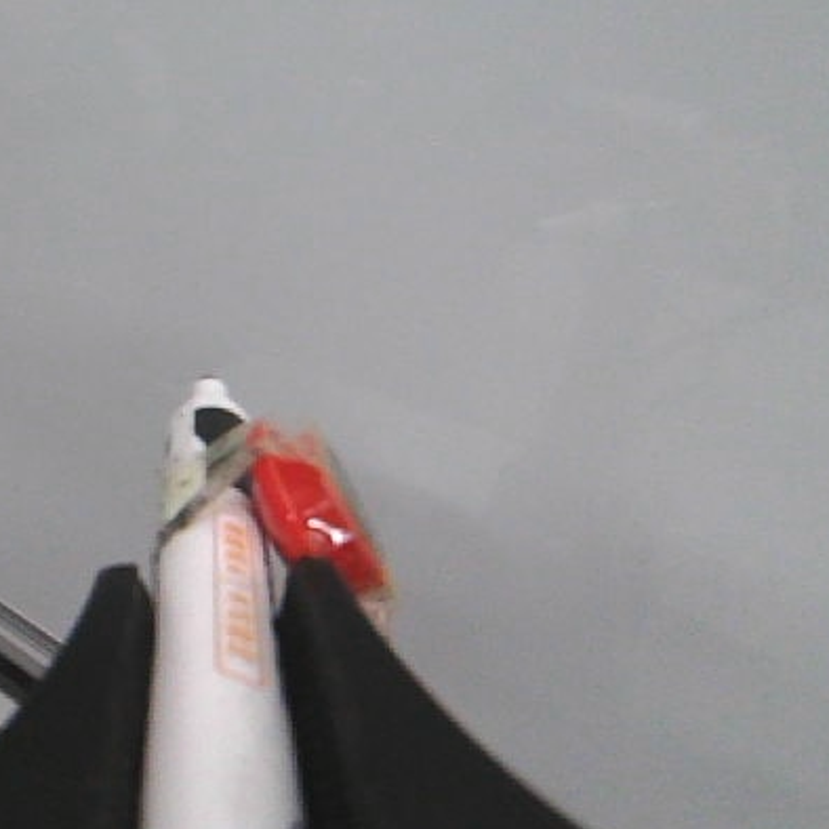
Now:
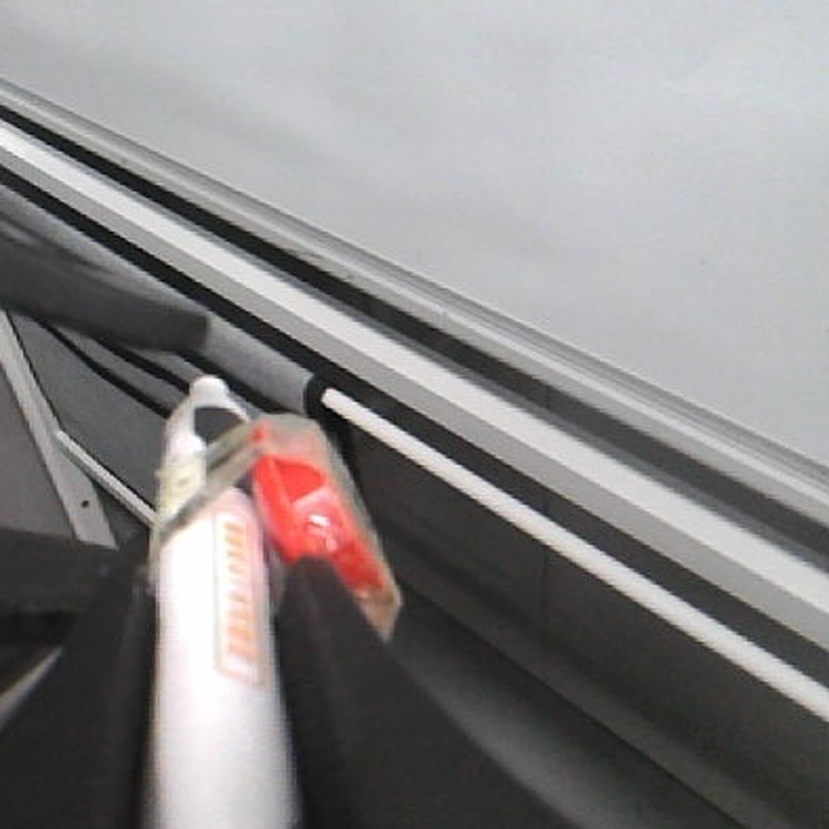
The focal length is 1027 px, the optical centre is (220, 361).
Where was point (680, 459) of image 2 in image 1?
[26, 673]
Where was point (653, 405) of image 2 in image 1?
[2, 619]
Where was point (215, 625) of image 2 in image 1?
moved
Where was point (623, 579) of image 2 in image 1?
out of view
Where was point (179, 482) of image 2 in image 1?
moved
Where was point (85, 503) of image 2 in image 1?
out of view
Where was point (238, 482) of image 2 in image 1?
moved
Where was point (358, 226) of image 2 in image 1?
out of view
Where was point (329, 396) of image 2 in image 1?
out of view
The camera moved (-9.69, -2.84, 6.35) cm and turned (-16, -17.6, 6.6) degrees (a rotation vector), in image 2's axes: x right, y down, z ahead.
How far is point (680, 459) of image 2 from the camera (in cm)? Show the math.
In image 1: (26, 673)
Lens distortion: small
Without the rotation = (26, 673) rotated by (16, 17.6, -6.6) degrees = (366, 376)
Parallax in x = 366 - 680 = -314 px
Pixels from centre = 366 - 220 = 146 px
Depth = (focal length · move right - pixels from centre · move ahead) / parallax = (1027 · (-9.69) - 146 · 6.35) / (-314) = (-9951.63 - 927.1) / (-314) = -10878.73 / (-314) = 34.6 cm
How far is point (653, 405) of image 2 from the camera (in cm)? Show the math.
In image 1: (2, 619)
Lens distortion: small
Without the rotation = (2, 619) rotated by (16, 17.6, -6.6) degrees = (337, 328)
Parallax in x = 337 - 653 = -316 px
Pixels from centre = 337 - 220 = 117 px
Depth = (focal length · move right - pixels from centre · move ahead) / parallax = (1027 · (-9.69) - 117 · 6.35) / (-316) = (-9951.63 - 742.95) / (-316) = -10694.58 / (-316) = 33.8 cm
